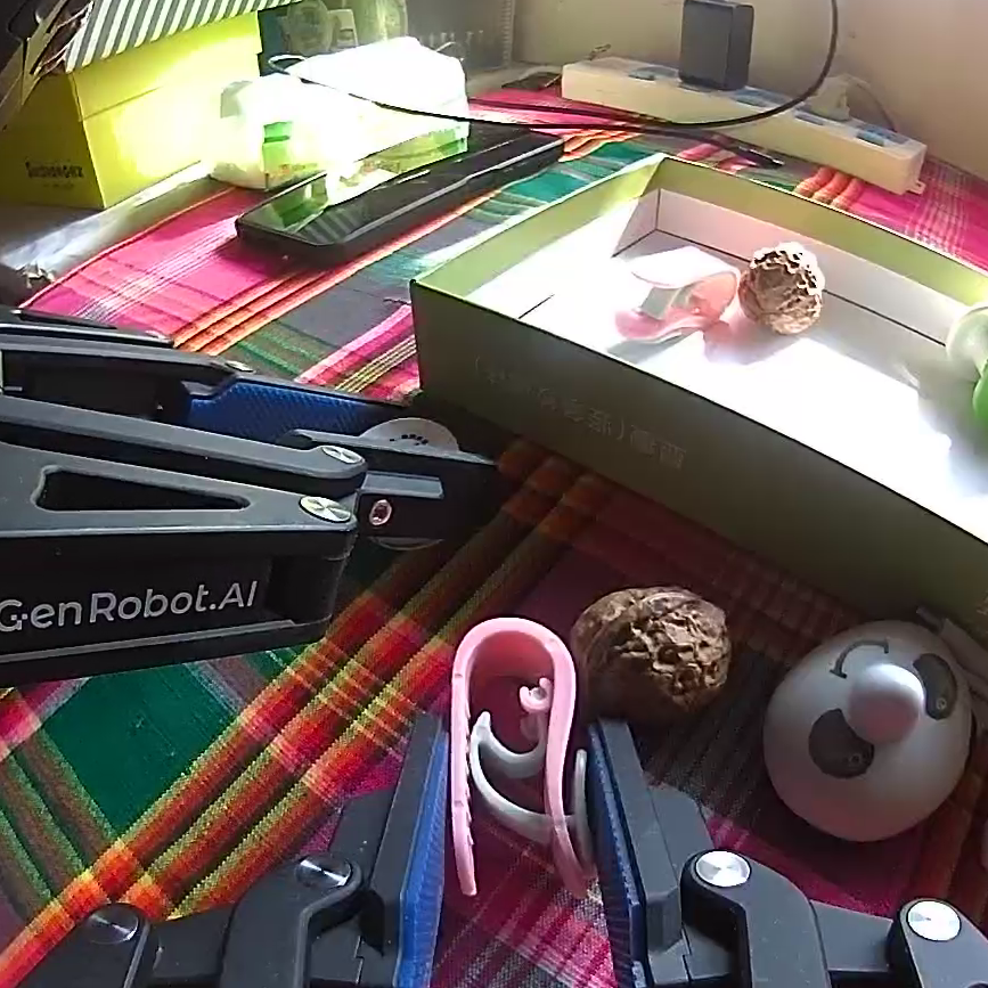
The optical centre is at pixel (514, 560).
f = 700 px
Locate the walnut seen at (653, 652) in 3D relative to the camera. Output x, y, z in cm, where the axes are x right, y down, z forward.
(2.5, 1.6, 11.9)

